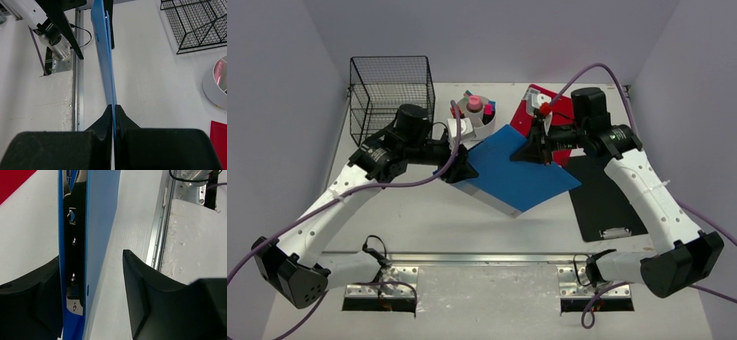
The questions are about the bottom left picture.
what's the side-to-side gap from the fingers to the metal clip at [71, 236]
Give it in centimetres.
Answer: left 1.1 centimeters
